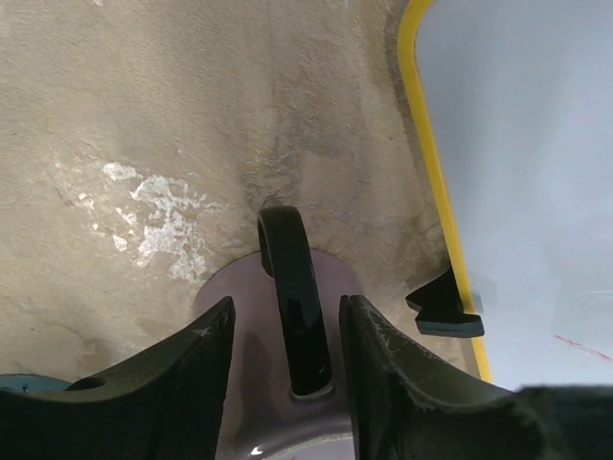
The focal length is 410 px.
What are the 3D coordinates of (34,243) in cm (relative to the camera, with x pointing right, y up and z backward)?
(-10.7, -0.6, -16.4)

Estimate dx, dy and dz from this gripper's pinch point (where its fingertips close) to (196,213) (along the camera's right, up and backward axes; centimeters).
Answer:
(-4.2, 3.3, -2.4)

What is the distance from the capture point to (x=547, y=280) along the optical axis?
16.1cm

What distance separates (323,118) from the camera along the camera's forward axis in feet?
0.525

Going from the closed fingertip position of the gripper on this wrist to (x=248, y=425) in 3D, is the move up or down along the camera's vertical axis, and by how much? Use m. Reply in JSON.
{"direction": "down", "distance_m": 0.035}

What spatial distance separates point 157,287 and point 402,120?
13.0cm

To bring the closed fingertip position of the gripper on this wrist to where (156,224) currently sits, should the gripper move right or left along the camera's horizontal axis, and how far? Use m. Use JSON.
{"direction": "left", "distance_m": 0.058}

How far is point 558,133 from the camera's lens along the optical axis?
122 mm

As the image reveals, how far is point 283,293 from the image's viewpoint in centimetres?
13.0

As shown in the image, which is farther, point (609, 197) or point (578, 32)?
point (609, 197)

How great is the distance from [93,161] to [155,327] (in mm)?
88

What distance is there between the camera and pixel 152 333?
20.2 centimetres

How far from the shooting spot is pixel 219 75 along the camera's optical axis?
0.472ft

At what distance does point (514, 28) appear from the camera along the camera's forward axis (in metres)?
0.111

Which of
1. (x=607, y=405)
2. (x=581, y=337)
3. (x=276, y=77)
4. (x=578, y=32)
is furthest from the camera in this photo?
(x=581, y=337)

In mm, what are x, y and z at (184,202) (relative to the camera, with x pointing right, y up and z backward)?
(-49, 11, -168)

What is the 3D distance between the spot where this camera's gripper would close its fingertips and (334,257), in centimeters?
5.6

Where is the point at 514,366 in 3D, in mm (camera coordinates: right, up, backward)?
(109, -71, -210)

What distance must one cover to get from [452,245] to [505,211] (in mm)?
32

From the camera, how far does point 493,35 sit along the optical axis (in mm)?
116

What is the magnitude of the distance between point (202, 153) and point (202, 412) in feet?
0.309

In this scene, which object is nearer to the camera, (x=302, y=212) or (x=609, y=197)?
(x=609, y=197)

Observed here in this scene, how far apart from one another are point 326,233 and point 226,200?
0.048m

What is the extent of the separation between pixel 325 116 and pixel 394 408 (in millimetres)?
114

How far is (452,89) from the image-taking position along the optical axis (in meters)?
0.133

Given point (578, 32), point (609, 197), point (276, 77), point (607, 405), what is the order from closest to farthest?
point (607, 405) < point (578, 32) < point (609, 197) < point (276, 77)

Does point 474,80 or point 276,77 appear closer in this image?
point 474,80
